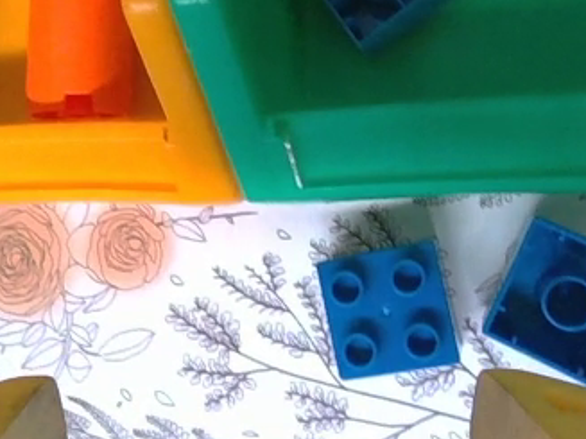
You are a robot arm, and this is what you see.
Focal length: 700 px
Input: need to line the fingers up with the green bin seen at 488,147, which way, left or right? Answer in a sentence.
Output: Aligning the TCP with the green bin seen at 488,147 requires a shift to the right.
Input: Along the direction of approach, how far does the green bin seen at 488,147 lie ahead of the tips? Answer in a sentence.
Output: The forward distance from the fingertips along the approach axis to the green bin seen at 488,147 is 73 mm.
